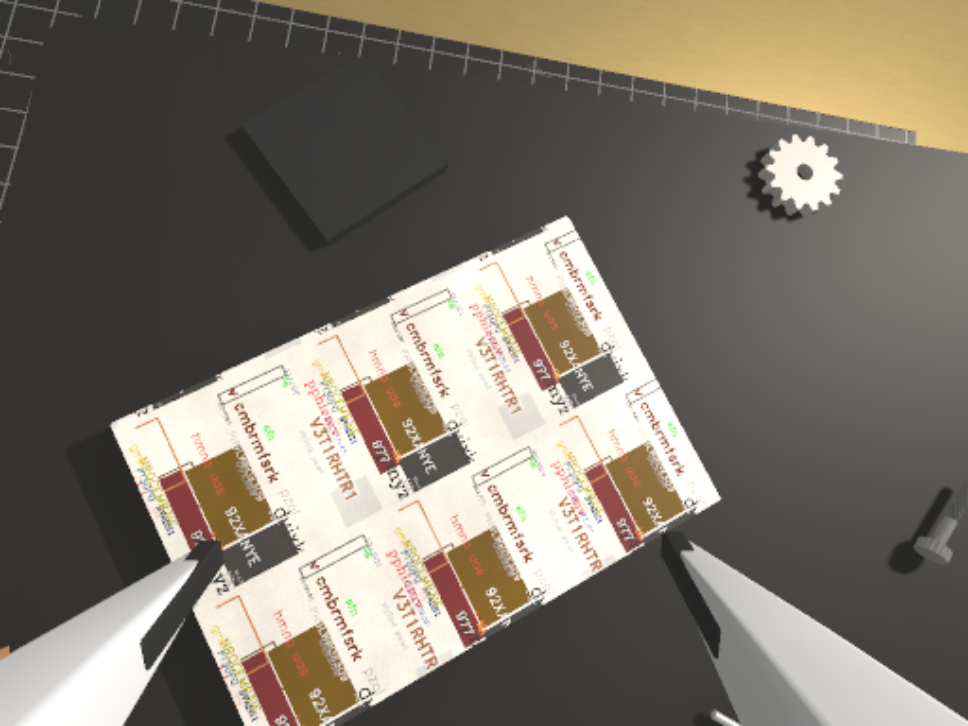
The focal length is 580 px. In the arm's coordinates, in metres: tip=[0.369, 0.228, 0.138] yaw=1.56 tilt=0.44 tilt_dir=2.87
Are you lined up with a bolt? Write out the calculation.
Bolt: pixel (944, 532)
Going straight down, the gripper lands at: (428, 509)
Gap right in the image: about 0.253 m
Gap up in the image: about -0.018 m
Image right, in the arm's axes = (cos(yaw), sin(yaw)) = (cos(1.56), sin(1.56)) = (0.011, 1.000)
Image up, in the arm's axes = (-sin(yaw), cos(yaw)) = (-1.000, 0.011)
Move = gap right * image right + gap up * image up = 0.253 * (0.011, 1.000) + (-0.018) * (-1.000, 0.011) = (0.021, 0.253) m
Goal = tip + move = (0.369, 0.228) + (0.021, 0.253) = (0.390, 0.481) m
Distance to move = sqrt(0.021^2 + 0.253^2) = 0.254 m
Lined up (within 0.02 m)? 0.254 >= 0.02, so no
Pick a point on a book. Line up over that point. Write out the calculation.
Book: pixel (414, 477)
Going straight down, the gripper lands at: (428, 509)
Gap right in the image: about -0.005 m
Gap up in the image: about 0.013 m
Image right, in the arm's axes = (cos(yaw), sin(yaw)) = (cos(1.56), sin(1.56)) = (0.011, 1.000)
Image up, in the arm's axes = (-sin(yaw), cos(yaw)) = (-1.000, 0.011)
Move = gap right * image right + gap up * image up = -0.005 * (0.011, 1.000) + 0.013 * (-1.000, 0.011) = (-0.013, -0.005) m
Goal = tip + move = (0.369, 0.228) + (-0.013, -0.005) = (0.356, 0.223) m
Distance to move = sqrt((-0.013)^2 + (-0.005)^2) = 0.014 m
Already lined up (within 0.02 m)? 0.014 < 0.02, so yes
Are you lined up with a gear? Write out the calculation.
Gear: pixel (789, 180)
Going straight down, the gripper lands at: (428, 509)
Gap right in the image: about 0.191 m
Gap up in the image: about 0.163 m
Image right, in the arm's axes = (cos(yaw), sin(yaw)) = (cos(1.56), sin(1.56)) = (0.011, 1.000)
Image up, in the arm's axes = (-sin(yaw), cos(yaw)) = (-1.000, 0.011)
Move = gap right * image right + gap up * image up = 0.191 * (0.011, 1.000) + 0.163 * (-1.000, 0.011) = (-0.161, 0.193) m
Goal = tip + move = (0.369, 0.228) + (-0.161, 0.193) = (0.208, 0.421) m
Distance to move = sqrt((-0.161)^2 + 0.193^2) = 0.251 m
Lined up (within 0.02 m)? 0.251 >= 0.02, so no
